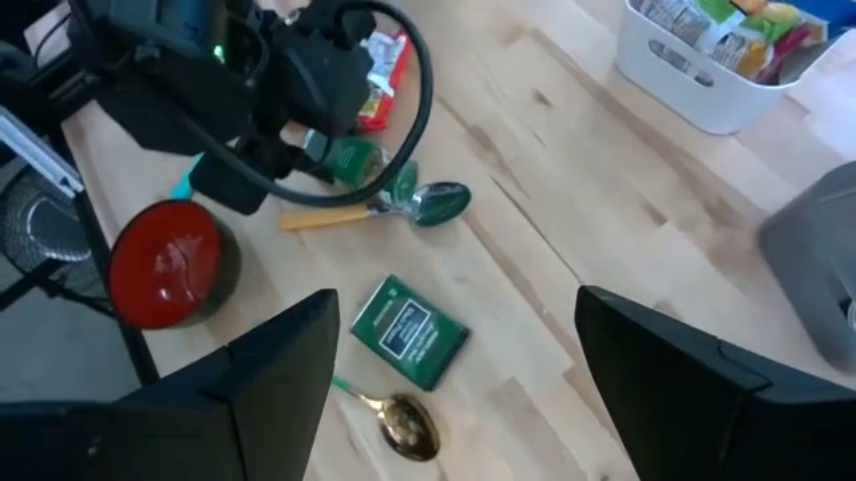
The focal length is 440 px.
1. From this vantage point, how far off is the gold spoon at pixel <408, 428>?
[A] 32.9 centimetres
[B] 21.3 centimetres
A
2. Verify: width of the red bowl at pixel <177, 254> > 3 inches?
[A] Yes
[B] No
A
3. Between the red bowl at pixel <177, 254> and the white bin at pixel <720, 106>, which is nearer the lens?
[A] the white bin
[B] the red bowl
A
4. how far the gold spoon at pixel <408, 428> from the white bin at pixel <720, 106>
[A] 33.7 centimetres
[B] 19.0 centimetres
A
